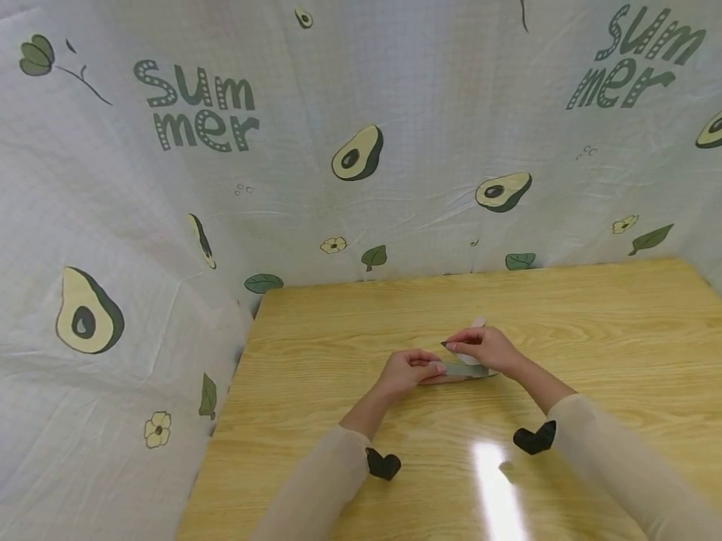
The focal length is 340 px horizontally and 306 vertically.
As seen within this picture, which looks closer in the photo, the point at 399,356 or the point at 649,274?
the point at 399,356

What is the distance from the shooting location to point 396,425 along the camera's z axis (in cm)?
58.6

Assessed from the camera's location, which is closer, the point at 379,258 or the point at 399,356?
the point at 399,356

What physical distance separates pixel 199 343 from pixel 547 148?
0.680 m

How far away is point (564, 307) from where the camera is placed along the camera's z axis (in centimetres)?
68.8

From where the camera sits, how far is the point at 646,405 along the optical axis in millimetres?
517

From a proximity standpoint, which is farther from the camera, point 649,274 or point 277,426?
point 649,274

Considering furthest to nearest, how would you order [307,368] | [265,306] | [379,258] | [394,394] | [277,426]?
[265,306], [379,258], [307,368], [277,426], [394,394]

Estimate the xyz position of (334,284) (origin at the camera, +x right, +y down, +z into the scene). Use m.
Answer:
(-0.066, 0.039, 0.879)

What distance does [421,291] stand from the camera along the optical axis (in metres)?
0.792

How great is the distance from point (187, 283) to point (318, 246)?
25.4 cm

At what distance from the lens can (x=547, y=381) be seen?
44.5 cm

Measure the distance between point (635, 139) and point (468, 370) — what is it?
0.495 m

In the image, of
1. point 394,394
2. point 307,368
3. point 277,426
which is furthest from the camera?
point 307,368

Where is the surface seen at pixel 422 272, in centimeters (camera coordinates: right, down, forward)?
(14.9, 0.6, 82.2)

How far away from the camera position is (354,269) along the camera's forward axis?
81.3 cm

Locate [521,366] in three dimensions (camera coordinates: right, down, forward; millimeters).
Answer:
(229, 154, 472)

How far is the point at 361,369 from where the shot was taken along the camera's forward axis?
2.211ft

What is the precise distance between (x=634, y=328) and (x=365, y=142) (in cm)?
64.5

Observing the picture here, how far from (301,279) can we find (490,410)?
0.528 meters

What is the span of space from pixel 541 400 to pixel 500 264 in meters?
0.400

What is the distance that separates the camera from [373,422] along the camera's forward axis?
48.1 cm

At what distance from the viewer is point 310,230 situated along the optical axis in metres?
0.704
